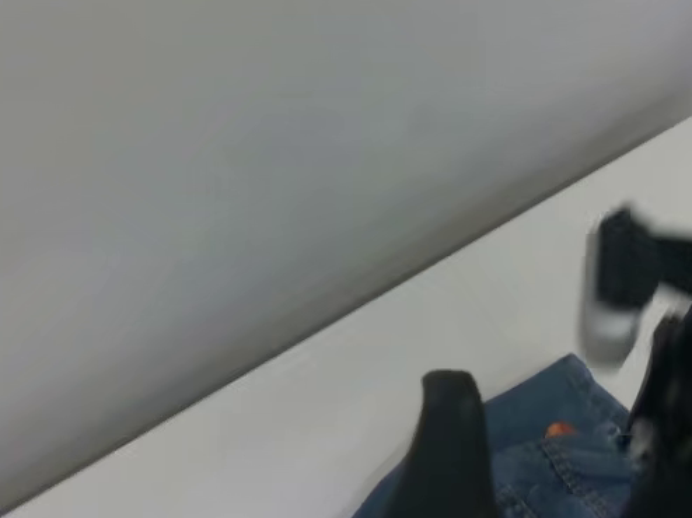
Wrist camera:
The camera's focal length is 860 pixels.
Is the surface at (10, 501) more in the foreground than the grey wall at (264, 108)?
no
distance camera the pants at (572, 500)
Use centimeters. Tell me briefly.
Looks like 58.1 centimeters.
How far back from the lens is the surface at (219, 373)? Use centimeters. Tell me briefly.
Somewhere near 79.1 centimeters.
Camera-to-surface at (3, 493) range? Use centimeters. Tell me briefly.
Depth: 72.2 centimeters.
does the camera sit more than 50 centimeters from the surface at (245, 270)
yes
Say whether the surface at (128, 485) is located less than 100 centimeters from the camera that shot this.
yes
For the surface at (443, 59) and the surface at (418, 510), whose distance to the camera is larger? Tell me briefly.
The surface at (443, 59) is further away.
